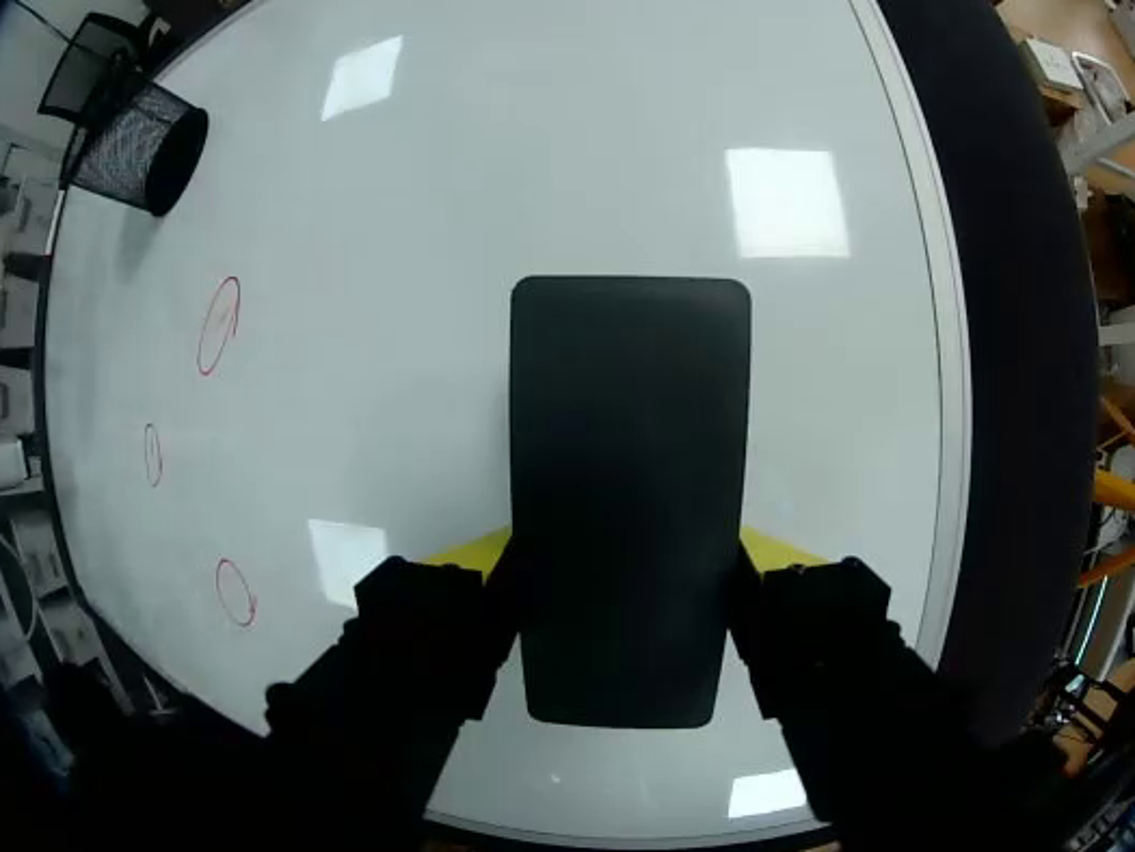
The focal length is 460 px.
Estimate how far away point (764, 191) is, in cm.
15.3
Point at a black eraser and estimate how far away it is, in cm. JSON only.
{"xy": [625, 496], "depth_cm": 8.9}
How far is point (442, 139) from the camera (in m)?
0.164
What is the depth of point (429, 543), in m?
0.160
